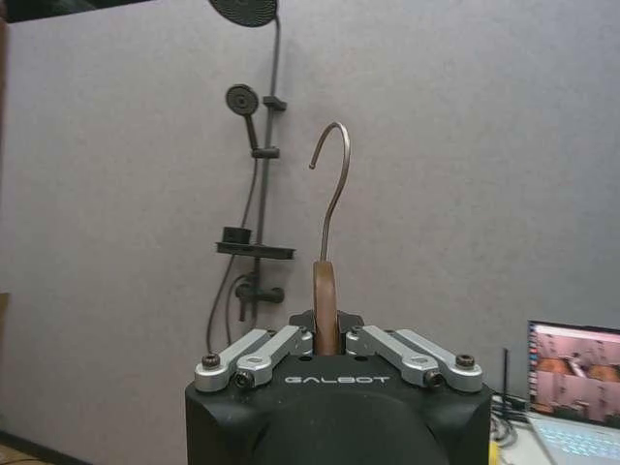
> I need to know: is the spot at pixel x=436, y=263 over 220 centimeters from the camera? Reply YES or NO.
NO
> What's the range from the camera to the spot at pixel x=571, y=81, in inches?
approximately 44.9 inches
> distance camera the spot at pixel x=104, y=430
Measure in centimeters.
approximately 170.5 centimeters
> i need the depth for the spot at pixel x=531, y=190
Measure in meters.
approximately 1.165 meters
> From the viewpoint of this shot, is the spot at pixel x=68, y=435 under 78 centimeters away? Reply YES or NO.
NO
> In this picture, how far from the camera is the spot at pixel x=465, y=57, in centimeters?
approximately 124.2 centimeters
